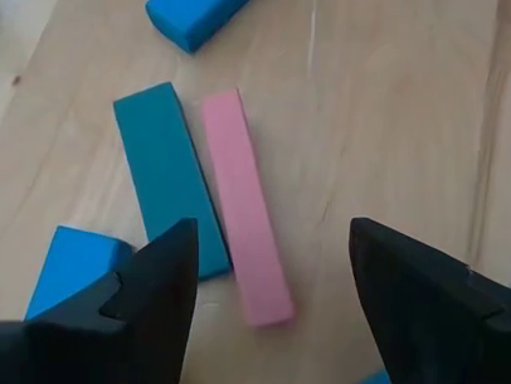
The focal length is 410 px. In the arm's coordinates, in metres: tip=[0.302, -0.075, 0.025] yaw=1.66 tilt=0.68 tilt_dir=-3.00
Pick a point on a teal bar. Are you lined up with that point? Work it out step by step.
Teal bar: at (169, 179)
Spot straight below the gripper: (268, 248)
Gap right in the image ≈ -0.033 m
Gap up in the image ≈ 0.026 m
Image right, in the arm's axes = (cos(yaw), sin(yaw)) = (cos(1.66), sin(1.66)) = (-0.089, 0.996)
Image up, in the arm's axes = (-sin(yaw), cos(yaw)) = (-0.996, -0.089)
Move = gap right · image right + gap up · image up = -0.033 · (-0.089, 0.996) + 0.026 · (-0.996, -0.089) = (-0.023, -0.035) m
New position = tip + move = (0.302, -0.075) + (-0.023, -0.035) = (0.279, -0.110) m
Length of the move = √((-0.023)² + (-0.035)²) = 0.042 m
Lined up (within 0.02 m)? 0.042 ≥ 0.02, so no
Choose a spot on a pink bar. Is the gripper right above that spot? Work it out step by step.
Pink bar: at (244, 207)
Spot straight below the gripper: (268, 248)
Gap right in the image ≈ -0.007 m
Gap up in the image ≈ 0.013 m
Image right, in the arm's axes = (cos(yaw), sin(yaw)) = (cos(1.66), sin(1.66)) = (-0.089, 0.996)
Image up, in the arm's axes = (-sin(yaw), cos(yaw)) = (-0.996, -0.089)
Move = gap right · image right + gap up · image up = -0.007 · (-0.089, 0.996) + 0.013 · (-0.996, -0.089) = (-0.012, -0.008) m
New position = tip + move = (0.302, -0.075) + (-0.012, -0.008) = (0.290, -0.083) m
Length of the move = √((-0.012)² + (-0.008)²) = 0.014 m
Lined up (within 0.02 m)? 0.014 < 0.02, so yes
